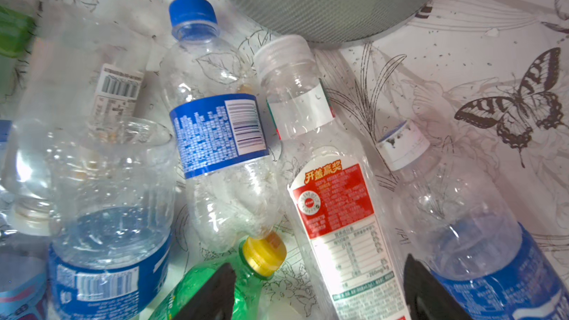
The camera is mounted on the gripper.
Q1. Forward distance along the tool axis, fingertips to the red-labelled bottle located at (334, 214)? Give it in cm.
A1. 4.2 cm

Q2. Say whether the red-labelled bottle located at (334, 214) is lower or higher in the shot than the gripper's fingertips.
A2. higher

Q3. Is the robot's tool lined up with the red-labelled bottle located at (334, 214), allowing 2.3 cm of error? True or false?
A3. true

